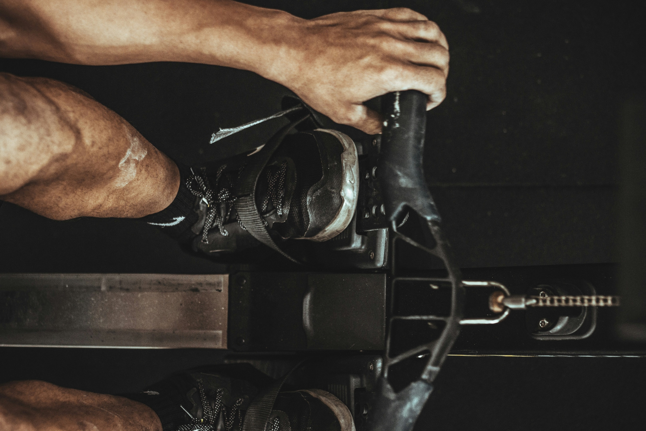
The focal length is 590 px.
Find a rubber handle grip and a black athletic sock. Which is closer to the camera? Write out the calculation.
Rubber handle grip: pixel (404, 156), depth ≈ 62.7 cm
Black athletic sock: pixel (177, 213), depth ≈ 82.5 cm
Comparison: 62.7 < 82.5
Answer: rubber handle grip
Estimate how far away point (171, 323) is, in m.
0.94
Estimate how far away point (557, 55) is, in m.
1.10
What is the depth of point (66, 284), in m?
0.95
